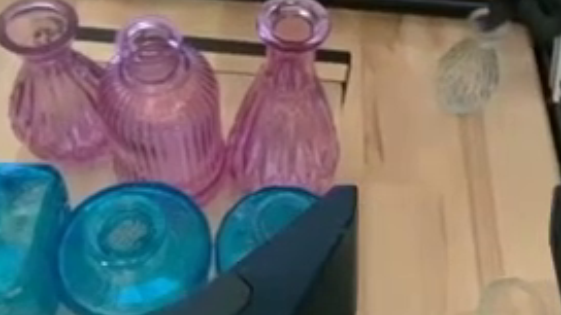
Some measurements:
Question: Work out which of the spot at pixel column 128, row 264 and the spot at pixel column 341, row 77 is closer to the camera.
Answer: spot at pixel column 128, row 264

Question: How far is the spot at pixel column 196, row 116 from me, looking through this camera (centimetres)? Number only.
Answer: 35.2

Question: How far is the spot at pixel column 300, row 25 from where the picture was taken (centimetres)? Number only.
Answer: 32.2

Question: How far from the camera would you say the spot at pixel column 293, row 136 is (centimetres)? Number only.
Answer: 36.9

